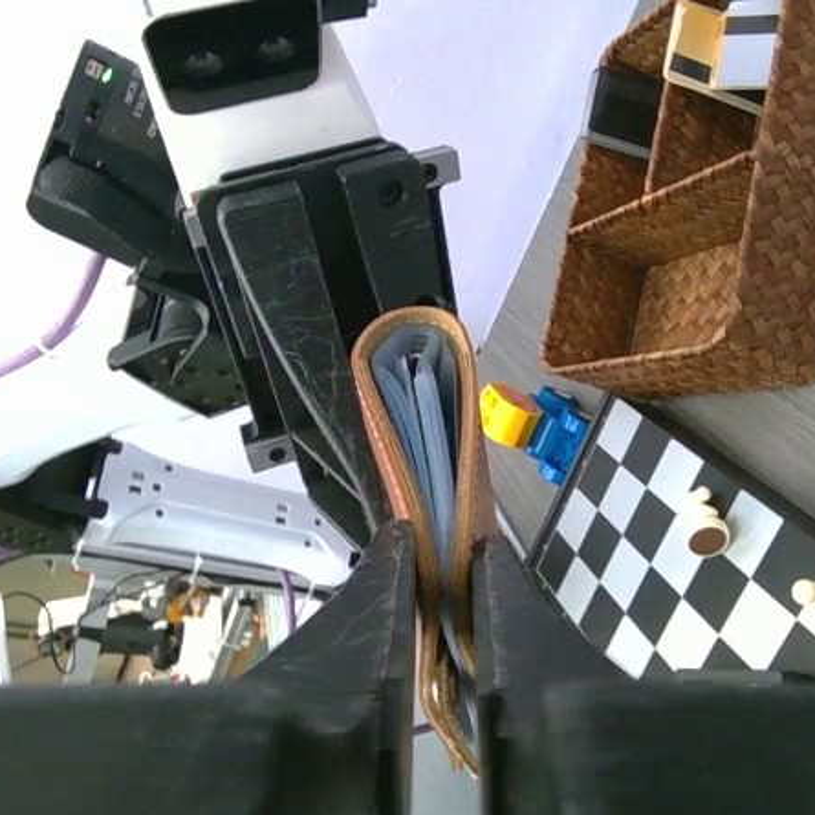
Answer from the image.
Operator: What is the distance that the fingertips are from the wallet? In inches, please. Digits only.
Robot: 0.7
